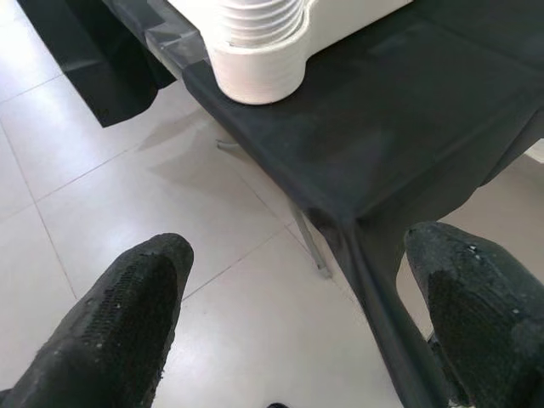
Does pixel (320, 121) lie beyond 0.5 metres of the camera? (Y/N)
N
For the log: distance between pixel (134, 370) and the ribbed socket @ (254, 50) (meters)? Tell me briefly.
~0.215 metres
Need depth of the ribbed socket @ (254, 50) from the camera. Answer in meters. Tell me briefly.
0.232 metres from the camera.
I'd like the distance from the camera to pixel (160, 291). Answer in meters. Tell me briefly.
Pixel (160, 291) sits about 0.079 metres away.
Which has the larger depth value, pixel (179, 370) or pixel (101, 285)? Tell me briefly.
Pixel (179, 370) is the more distant one.
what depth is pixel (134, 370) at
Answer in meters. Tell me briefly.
It's roughly 0.065 metres from the lens.
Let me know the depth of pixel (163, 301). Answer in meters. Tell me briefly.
0.080 metres from the camera.
